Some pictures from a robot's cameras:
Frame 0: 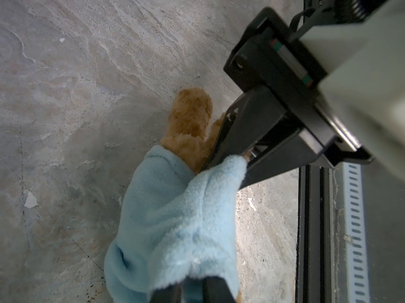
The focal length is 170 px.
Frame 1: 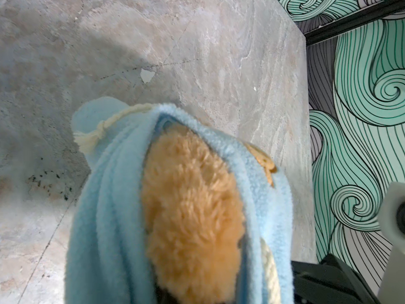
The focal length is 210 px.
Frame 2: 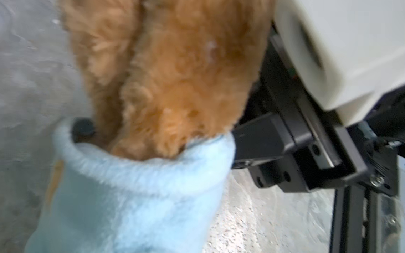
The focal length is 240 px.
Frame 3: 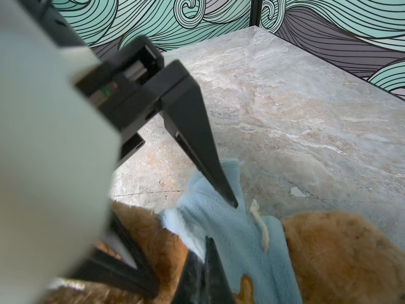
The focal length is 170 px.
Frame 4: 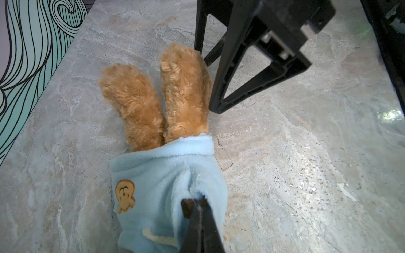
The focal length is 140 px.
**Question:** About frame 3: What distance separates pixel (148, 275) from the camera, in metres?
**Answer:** roughly 0.103 meters

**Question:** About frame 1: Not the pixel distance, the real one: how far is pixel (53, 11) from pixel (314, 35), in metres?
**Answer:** roughly 0.776 meters

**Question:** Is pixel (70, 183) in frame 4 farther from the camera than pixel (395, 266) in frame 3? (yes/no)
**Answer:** yes

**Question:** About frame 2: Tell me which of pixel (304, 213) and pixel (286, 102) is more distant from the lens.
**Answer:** pixel (304, 213)

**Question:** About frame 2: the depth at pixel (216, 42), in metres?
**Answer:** roughly 0.095 meters

